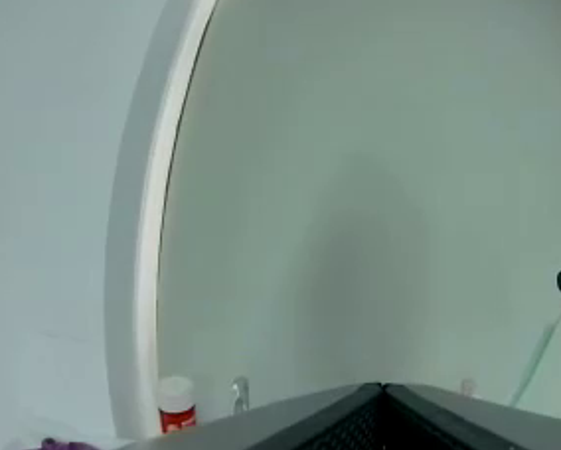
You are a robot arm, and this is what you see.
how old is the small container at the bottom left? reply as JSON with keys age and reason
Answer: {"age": null, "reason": "can't tell an object's age from the photo"}
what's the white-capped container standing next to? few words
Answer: the curved white edge or frame
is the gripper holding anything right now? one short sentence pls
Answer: No, I can't see it holding anything.
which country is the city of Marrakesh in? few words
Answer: Morocco
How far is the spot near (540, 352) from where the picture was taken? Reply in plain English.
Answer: That's 627 millimetres.
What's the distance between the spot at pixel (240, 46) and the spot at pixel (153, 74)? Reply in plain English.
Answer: I'd say 242 millimetres.
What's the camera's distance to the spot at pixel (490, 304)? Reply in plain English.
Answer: Roughly 645 millimetres from the viewpoint.
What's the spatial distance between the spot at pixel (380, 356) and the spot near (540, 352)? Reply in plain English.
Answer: Around 540 millimetres, point to point.
